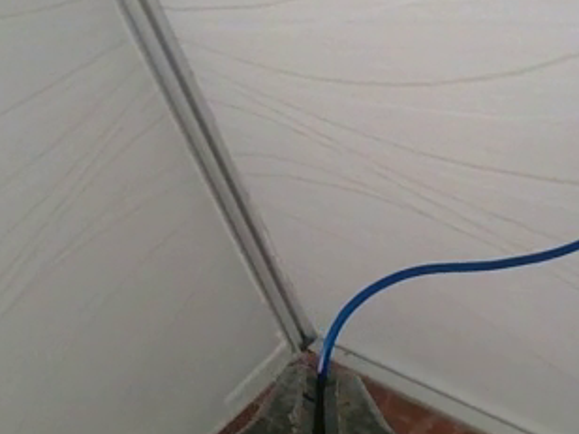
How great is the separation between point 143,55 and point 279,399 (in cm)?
73.3

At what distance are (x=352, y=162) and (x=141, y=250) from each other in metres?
0.297

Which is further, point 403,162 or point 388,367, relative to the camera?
point 388,367

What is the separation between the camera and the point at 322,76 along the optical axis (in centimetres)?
63.2

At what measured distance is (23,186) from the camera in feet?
2.487

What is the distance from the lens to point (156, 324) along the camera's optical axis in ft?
2.890

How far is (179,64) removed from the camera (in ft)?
2.650

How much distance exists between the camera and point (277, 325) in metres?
0.998

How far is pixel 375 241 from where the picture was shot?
2.400 ft

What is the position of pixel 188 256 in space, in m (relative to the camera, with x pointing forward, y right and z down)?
(0.893, -0.120, 0.049)

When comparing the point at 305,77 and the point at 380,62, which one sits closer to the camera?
the point at 380,62

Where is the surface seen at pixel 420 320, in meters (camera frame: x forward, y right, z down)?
(0.763, 0.137, 0.109)

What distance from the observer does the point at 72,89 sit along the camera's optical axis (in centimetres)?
77.2

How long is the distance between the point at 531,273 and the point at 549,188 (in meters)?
0.096

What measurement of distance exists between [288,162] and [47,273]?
279mm

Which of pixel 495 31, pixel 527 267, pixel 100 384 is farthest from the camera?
pixel 100 384

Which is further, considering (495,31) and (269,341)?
(269,341)

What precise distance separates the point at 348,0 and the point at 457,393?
17.76 inches

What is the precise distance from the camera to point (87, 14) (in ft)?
2.521

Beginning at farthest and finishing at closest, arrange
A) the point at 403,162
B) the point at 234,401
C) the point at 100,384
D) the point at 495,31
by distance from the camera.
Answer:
1. the point at 234,401
2. the point at 100,384
3. the point at 403,162
4. the point at 495,31

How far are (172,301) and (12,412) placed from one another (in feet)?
0.706

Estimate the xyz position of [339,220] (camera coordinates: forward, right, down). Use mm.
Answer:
(765, 52, 5)

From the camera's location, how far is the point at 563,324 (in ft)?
1.927
